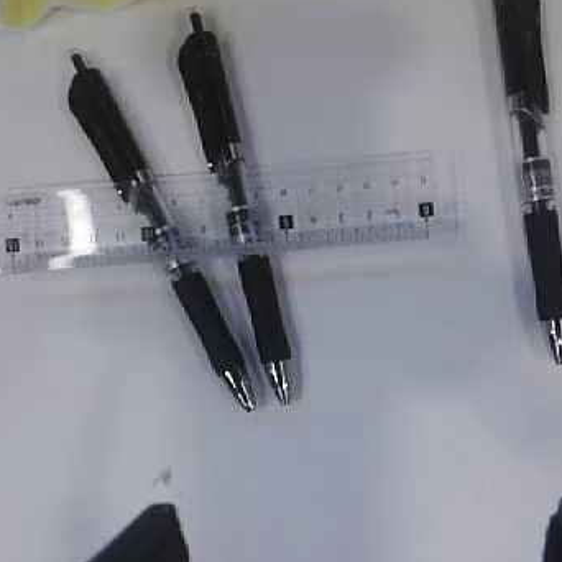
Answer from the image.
I'm teleoperating. How do I nudge the gripper in its own frame to get to the ruler at x=329, y=199?
0.7 cm left; 0.4 cm up; 18.8 cm forward
gap between jaw tips and the pens at x=240, y=237?
about 18.7 cm
